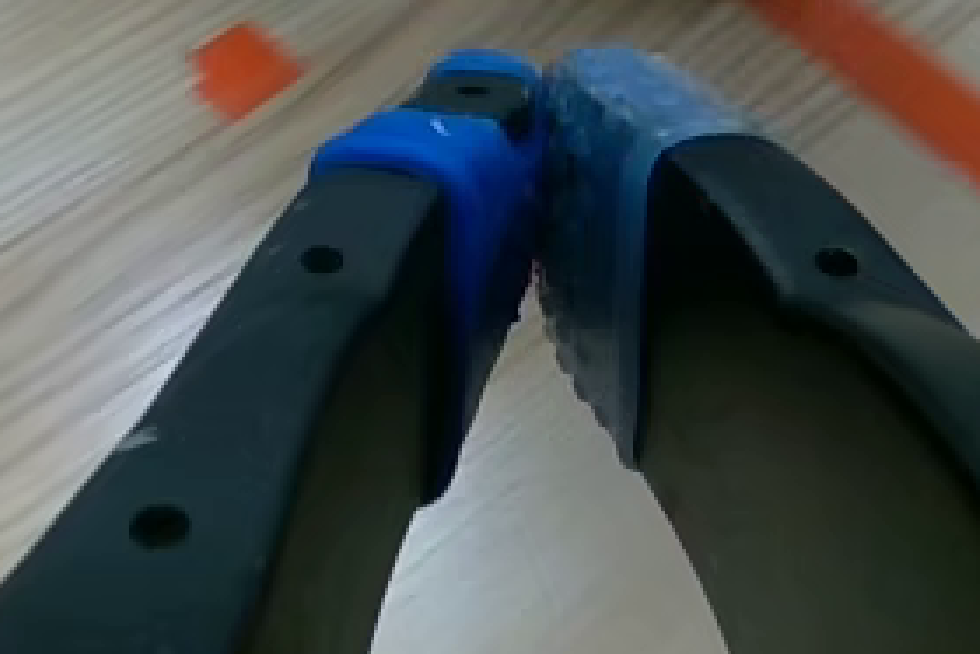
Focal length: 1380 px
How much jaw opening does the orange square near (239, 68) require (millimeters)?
20 mm.
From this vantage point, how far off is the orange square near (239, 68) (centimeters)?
27.5 cm.
